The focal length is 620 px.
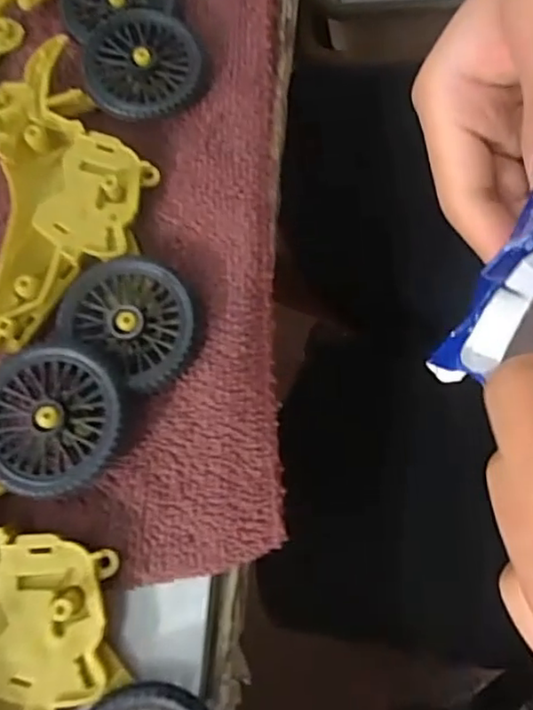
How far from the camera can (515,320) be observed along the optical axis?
137 millimetres

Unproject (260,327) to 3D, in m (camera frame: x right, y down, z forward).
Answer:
(-0.001, -0.009, 0.185)

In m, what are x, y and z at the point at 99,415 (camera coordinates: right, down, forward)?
(-0.042, 0.014, 0.170)

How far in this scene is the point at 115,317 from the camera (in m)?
0.17

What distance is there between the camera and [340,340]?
38.2cm

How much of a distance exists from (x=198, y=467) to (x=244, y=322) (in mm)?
41

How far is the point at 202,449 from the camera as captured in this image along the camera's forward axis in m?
0.18

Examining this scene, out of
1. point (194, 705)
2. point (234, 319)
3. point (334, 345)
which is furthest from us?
point (334, 345)

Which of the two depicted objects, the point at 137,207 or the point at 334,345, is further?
the point at 334,345

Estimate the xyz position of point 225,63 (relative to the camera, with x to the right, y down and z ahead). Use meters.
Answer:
(-0.014, -0.097, 0.194)

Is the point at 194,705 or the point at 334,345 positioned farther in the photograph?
the point at 334,345

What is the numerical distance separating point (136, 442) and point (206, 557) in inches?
1.37

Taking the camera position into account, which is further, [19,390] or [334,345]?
[334,345]

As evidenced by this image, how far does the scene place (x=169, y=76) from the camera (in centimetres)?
19.0

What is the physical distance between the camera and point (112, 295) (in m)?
0.18

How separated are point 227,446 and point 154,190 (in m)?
0.08

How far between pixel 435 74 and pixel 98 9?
0.378 ft

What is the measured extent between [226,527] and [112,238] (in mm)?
86

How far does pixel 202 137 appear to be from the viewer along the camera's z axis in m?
0.19

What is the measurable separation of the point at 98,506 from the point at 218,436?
36mm

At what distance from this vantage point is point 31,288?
17.9cm

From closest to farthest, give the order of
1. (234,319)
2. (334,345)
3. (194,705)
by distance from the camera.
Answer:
(194,705), (234,319), (334,345)

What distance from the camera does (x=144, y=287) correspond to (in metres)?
0.18
